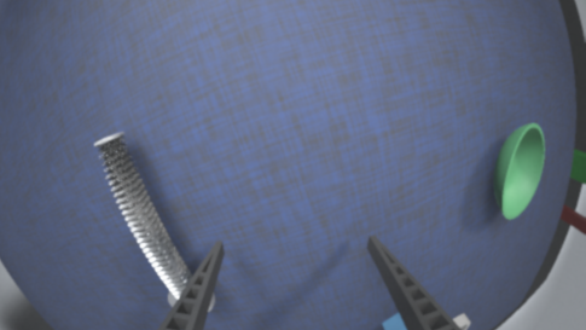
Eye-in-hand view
Query: Give the distance from the end effector fingertips to the bowl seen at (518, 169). Use mm. Reply in plain English.
Result: The fingertips are 215 mm from the bowl.
Query: Give the distance from the end effector fingertips to the bolt. Use mm. Reply in plain English.
Result: The fingertips are 86 mm from the bolt.
Query: Give the distance from the end effector fingertips to pixel (334, 64). Use mm. Reply in plain English.
Result: The fingertips are 100 mm from pixel (334, 64).
Query: Give the distance from the end effector fingertips to pixel (177, 113). Use mm. Reply in plain English.
Result: The fingertips are 99 mm from pixel (177, 113).
Query: Give the distance from the end effector fingertips to pixel (355, 28). Use mm. Reply in plain English.
Result: The fingertips are 123 mm from pixel (355, 28).
